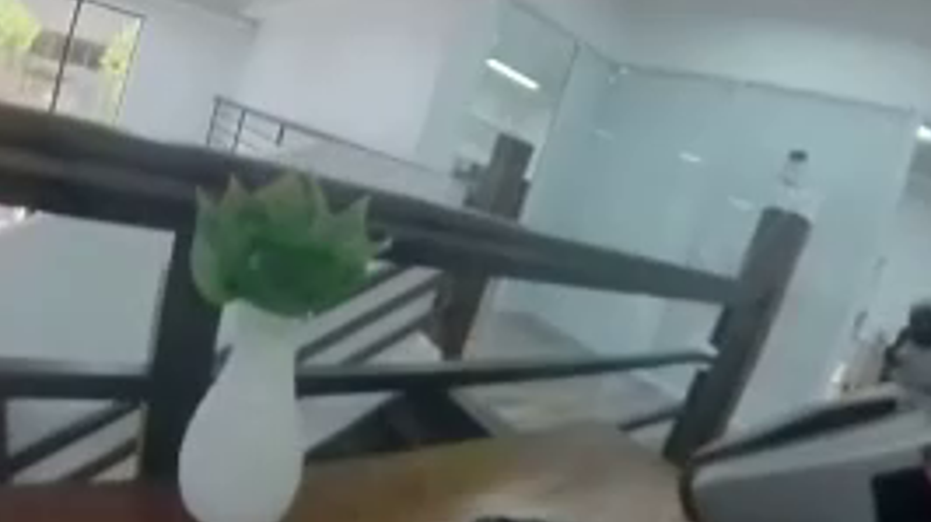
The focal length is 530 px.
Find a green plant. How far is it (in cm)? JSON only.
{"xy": [271, 246], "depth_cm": 34.6}
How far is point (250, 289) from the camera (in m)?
0.35
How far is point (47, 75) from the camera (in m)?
4.85
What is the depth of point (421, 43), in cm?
361.7
